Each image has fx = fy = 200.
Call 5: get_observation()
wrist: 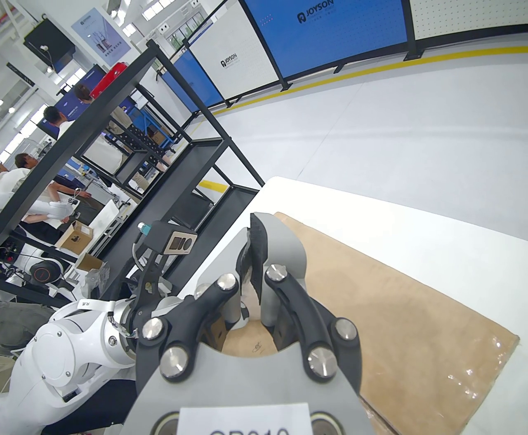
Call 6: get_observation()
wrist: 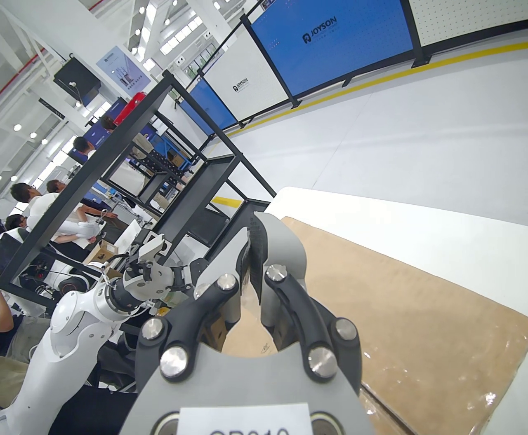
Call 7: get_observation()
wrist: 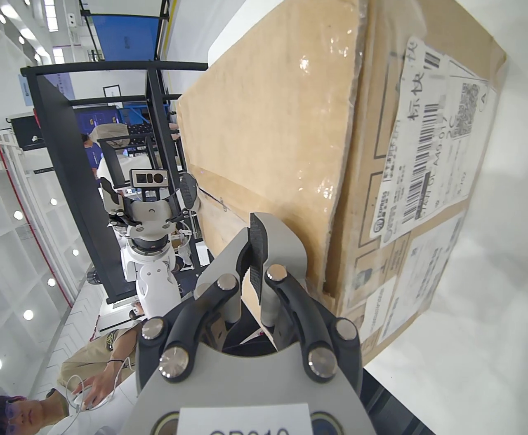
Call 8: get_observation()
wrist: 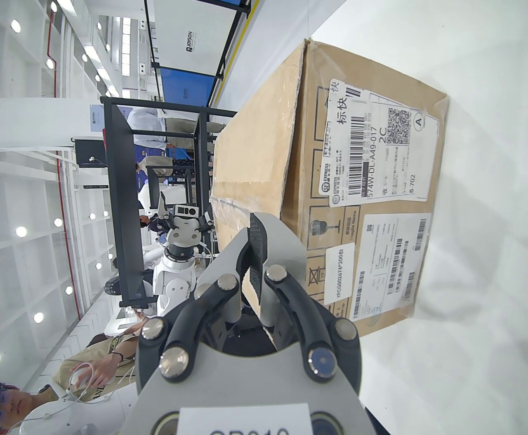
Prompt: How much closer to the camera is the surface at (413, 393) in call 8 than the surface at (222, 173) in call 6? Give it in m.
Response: 0.56

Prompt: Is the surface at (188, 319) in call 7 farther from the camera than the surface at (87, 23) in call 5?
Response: no

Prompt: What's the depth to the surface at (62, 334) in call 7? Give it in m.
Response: 3.33

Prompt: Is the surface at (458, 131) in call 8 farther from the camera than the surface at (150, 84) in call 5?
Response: no

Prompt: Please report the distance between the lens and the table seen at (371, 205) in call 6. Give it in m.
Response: 0.45

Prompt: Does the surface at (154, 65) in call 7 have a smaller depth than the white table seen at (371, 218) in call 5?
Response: no

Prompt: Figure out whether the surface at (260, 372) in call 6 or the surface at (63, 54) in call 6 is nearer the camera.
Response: surface at (260, 372) in call 6

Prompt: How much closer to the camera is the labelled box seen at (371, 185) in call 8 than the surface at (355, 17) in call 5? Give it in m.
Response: 1.24

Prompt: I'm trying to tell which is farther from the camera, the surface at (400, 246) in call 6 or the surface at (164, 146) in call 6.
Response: surface at (164, 146) in call 6

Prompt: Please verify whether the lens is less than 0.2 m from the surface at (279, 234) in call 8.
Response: yes

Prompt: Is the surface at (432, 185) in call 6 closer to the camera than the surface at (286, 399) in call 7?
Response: no

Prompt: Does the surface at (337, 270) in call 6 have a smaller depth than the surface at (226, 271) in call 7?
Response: no

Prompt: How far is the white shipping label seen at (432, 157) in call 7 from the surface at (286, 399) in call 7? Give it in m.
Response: 0.12

